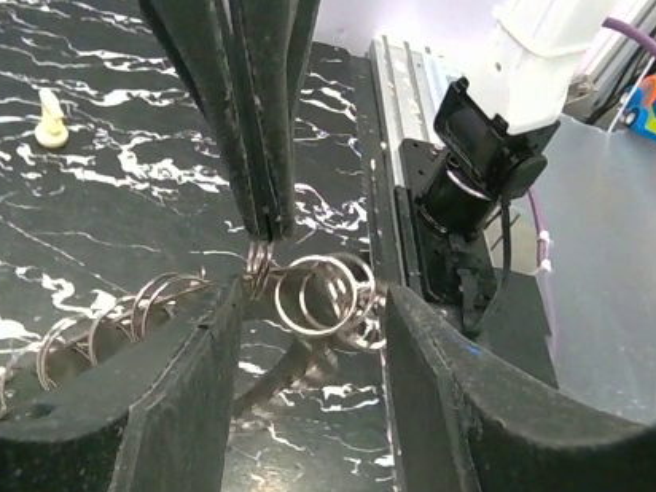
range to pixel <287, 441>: 40.2 centimeters.
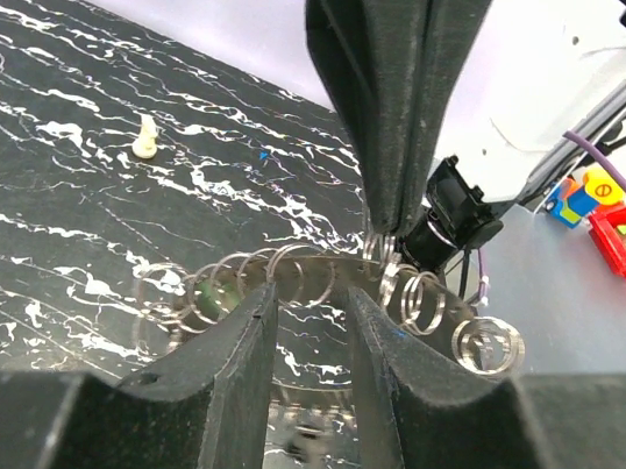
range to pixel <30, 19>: 54.9 centimeters.
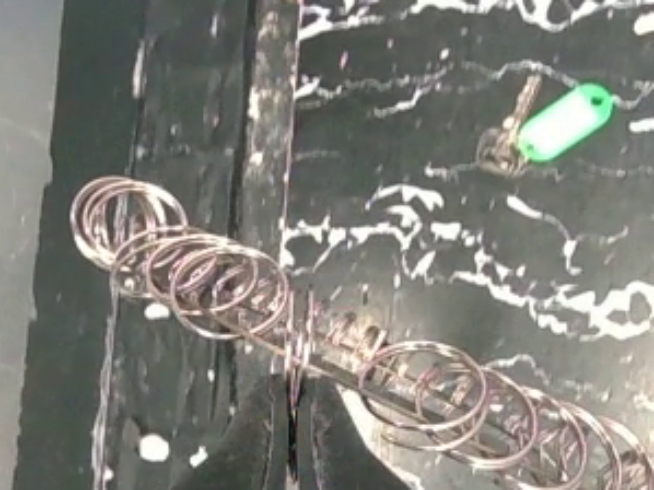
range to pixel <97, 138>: 50.4 centimeters.
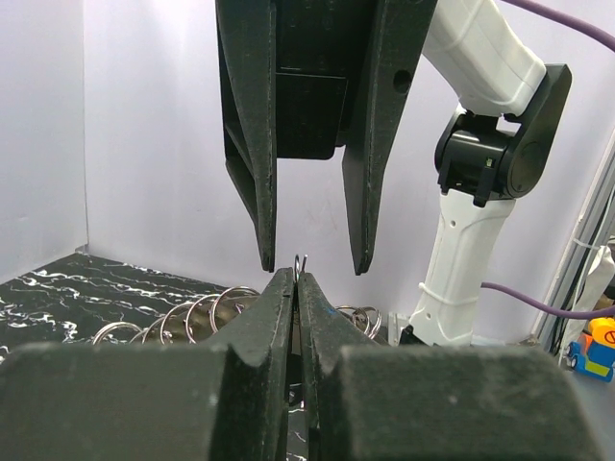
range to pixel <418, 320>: 47.1 centimeters.
